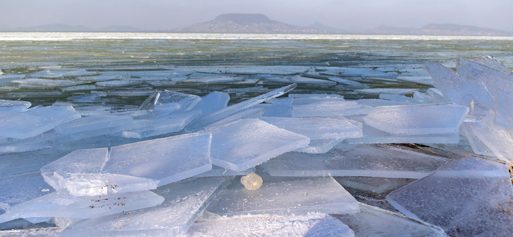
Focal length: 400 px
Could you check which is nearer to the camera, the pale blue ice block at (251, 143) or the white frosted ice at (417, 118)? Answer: the pale blue ice block
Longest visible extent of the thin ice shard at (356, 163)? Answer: approximately 0.79 meters
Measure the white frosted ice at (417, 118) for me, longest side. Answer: approximately 0.48 meters
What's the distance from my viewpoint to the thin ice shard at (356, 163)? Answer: approximately 1.70 meters
